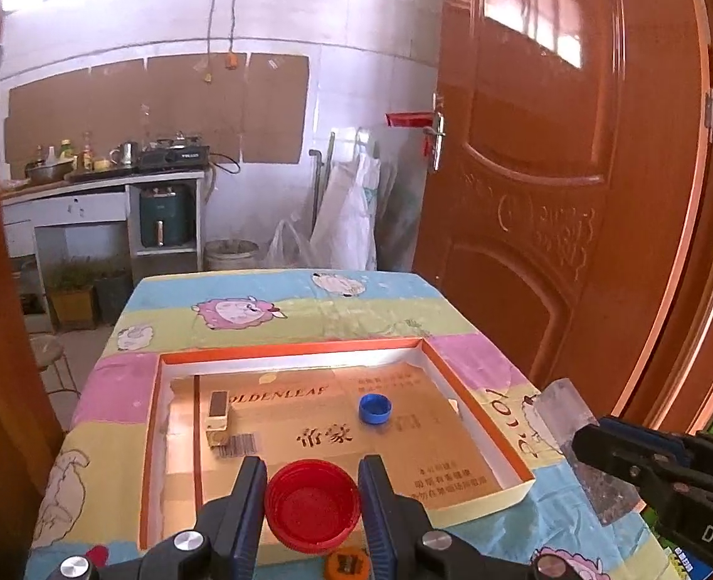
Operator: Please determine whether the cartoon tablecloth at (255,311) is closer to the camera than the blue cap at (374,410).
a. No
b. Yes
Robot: a.
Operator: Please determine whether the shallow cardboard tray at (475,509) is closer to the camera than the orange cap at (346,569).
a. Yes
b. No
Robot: b.
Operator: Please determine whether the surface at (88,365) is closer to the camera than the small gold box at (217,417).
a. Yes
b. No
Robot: b.
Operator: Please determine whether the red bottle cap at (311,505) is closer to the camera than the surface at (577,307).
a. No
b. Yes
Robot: b.
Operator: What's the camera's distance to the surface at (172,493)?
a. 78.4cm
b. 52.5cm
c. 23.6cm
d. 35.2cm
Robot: c.
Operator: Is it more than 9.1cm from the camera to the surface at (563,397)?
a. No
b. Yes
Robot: b.
